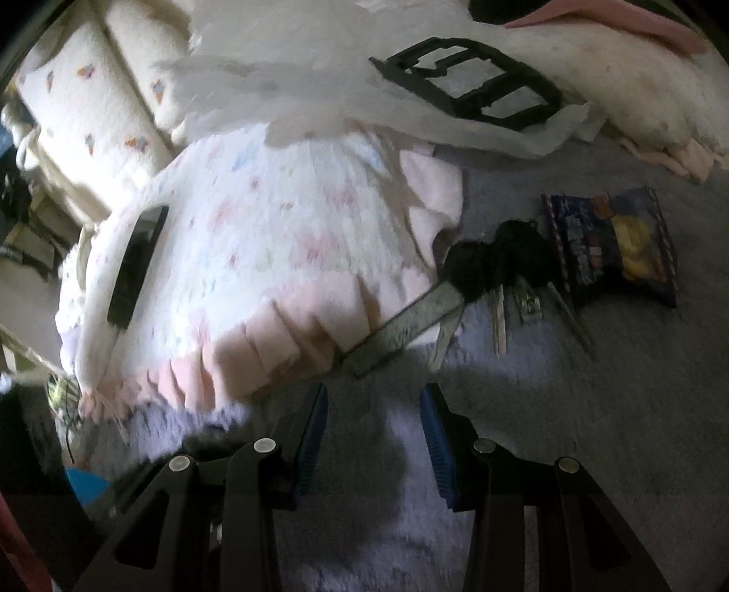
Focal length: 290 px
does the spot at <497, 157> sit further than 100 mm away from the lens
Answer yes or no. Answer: Yes.
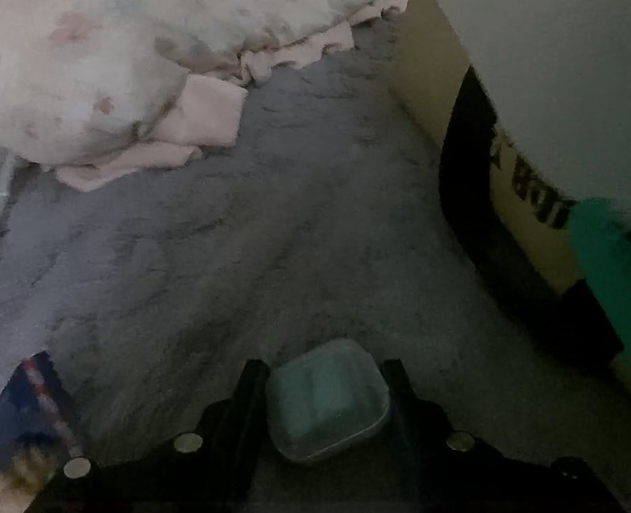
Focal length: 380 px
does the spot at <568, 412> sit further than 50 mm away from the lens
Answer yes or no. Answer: Yes.
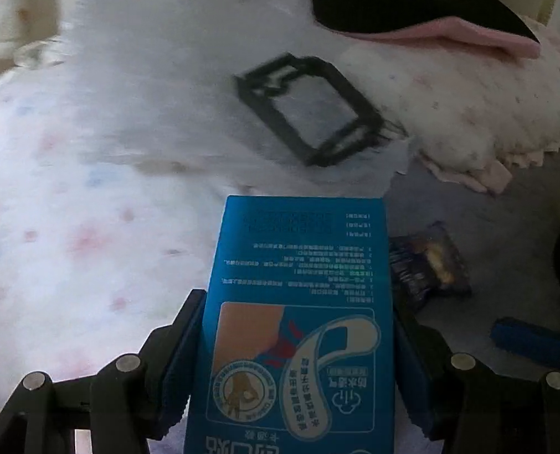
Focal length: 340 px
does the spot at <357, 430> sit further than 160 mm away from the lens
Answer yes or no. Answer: No.
